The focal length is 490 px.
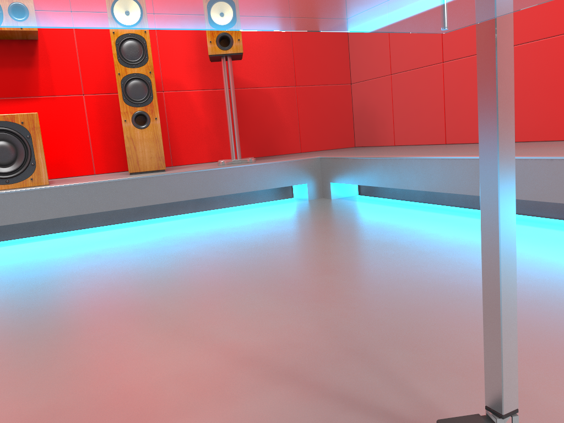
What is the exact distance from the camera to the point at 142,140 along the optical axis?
2719 millimetres

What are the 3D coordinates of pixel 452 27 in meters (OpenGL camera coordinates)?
(0.15, 0.16, -0.43)

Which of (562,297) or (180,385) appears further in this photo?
(562,297)

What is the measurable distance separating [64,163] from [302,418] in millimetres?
2789

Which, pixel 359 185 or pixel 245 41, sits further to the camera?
pixel 245 41

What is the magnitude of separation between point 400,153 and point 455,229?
0.84m

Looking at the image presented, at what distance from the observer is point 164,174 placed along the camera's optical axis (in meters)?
2.53

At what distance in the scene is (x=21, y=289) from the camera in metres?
1.49

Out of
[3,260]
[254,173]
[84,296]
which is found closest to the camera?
[84,296]

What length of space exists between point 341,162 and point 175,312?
1.73 metres

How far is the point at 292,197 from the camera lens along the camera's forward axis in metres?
3.09

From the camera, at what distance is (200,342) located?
977 millimetres

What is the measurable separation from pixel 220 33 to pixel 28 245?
61.2 inches

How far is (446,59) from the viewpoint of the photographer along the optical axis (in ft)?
9.74

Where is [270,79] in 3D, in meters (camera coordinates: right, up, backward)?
(-0.09, 0.97, -3.58)

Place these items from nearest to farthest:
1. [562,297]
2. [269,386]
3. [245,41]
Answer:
[269,386], [562,297], [245,41]

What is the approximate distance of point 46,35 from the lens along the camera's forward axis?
2.92 metres

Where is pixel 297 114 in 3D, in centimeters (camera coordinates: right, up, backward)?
(11, 73, -371)

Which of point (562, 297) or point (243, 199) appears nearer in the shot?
point (562, 297)

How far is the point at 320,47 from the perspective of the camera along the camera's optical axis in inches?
147

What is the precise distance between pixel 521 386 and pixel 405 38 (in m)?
2.95

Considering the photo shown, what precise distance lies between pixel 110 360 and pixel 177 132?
256 cm

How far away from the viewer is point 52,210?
2.31 metres
